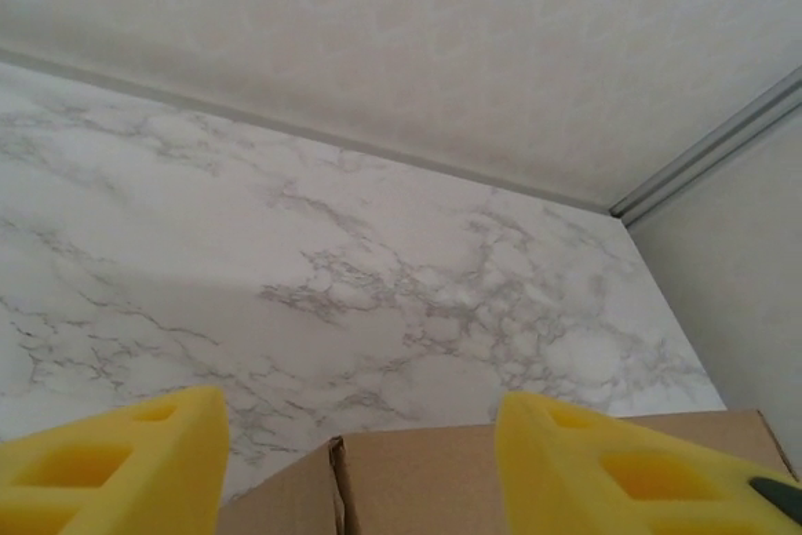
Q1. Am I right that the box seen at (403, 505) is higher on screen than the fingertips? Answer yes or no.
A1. no

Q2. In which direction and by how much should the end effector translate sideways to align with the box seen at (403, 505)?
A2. right: 1.1 centimetres

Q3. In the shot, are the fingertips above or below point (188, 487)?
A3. above

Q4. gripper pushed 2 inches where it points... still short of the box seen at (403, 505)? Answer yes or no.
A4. no

